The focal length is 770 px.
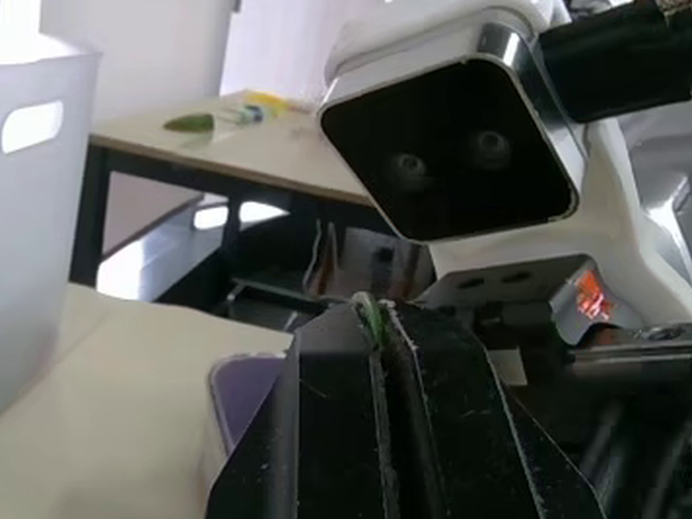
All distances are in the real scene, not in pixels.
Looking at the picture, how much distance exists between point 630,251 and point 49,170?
388 millimetres

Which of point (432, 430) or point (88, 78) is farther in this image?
point (88, 78)

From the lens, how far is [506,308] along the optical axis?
0.142m

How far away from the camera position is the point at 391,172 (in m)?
0.151

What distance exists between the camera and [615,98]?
13.3cm

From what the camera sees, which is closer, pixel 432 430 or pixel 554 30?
pixel 432 430

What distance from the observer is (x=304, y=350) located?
0.253 ft

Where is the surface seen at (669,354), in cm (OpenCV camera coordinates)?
(5.3, 1.6, 12.7)

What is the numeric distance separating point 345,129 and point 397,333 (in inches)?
2.88

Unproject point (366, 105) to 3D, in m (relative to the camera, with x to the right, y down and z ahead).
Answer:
(0.004, -0.028, 0.141)

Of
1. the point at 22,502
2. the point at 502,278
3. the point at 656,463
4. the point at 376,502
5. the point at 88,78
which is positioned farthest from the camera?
the point at 88,78

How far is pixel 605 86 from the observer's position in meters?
0.133

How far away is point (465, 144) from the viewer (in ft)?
0.465

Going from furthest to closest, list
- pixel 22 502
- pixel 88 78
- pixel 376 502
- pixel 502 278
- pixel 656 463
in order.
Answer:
pixel 88 78 > pixel 22 502 > pixel 502 278 > pixel 656 463 > pixel 376 502

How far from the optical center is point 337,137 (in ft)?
0.484

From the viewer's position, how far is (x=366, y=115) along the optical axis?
0.142 m

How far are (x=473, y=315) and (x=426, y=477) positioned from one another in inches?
3.38

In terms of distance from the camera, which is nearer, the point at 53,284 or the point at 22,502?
the point at 22,502

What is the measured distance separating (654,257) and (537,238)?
0.024 meters

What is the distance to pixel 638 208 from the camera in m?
0.164

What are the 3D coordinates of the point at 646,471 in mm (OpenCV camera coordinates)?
(49, 35, 128)

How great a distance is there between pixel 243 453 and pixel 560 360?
0.082 m

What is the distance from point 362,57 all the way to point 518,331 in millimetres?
58
